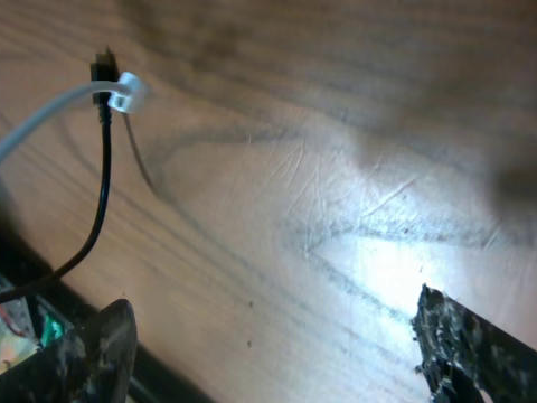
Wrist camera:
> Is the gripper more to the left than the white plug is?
Nope.
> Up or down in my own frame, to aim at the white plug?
Up.
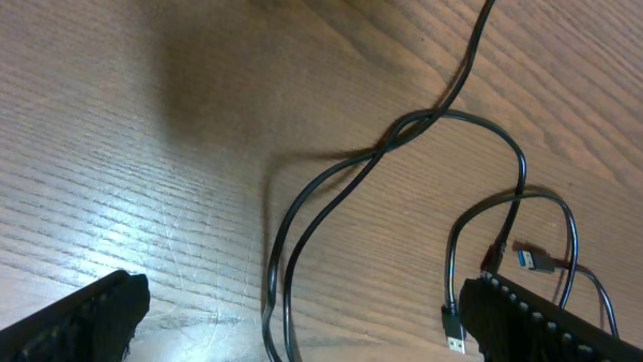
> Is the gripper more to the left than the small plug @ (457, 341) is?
Yep.
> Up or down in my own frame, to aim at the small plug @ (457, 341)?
Down.
